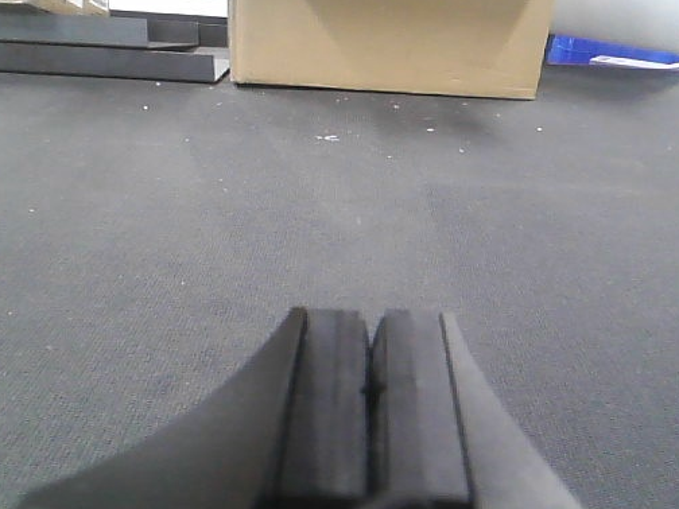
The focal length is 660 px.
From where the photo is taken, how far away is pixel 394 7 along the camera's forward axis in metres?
0.88

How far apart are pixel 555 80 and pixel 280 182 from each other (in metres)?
0.73

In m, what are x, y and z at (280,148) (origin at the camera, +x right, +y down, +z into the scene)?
(-0.060, -0.108, 0.680)

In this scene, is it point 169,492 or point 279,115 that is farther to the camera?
point 279,115

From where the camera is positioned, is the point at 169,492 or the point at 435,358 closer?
the point at 169,492

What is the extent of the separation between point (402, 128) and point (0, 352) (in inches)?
20.86

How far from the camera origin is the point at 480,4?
0.90m

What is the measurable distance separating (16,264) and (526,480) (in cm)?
41.8

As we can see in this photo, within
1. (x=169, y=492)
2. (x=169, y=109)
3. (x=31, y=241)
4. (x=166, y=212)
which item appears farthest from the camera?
(x=169, y=109)

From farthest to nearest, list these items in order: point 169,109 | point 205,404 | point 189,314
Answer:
1. point 169,109
2. point 189,314
3. point 205,404

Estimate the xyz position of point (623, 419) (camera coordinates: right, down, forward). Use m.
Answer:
(0.137, 0.079, 0.326)

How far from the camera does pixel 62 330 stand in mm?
364

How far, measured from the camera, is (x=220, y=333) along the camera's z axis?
37.0 centimetres

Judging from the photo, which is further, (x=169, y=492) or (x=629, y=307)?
(x=629, y=307)

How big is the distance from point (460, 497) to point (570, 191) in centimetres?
58.3

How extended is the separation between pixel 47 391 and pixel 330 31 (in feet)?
2.24

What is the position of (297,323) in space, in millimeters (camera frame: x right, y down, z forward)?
(-7, 11, 109)

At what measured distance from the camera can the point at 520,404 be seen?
1.088ft

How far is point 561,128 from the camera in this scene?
823 millimetres

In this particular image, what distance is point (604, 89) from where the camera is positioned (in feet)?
3.51

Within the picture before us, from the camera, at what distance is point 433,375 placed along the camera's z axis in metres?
0.10

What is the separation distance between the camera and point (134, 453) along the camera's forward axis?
76 mm

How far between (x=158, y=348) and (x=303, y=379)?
276 millimetres
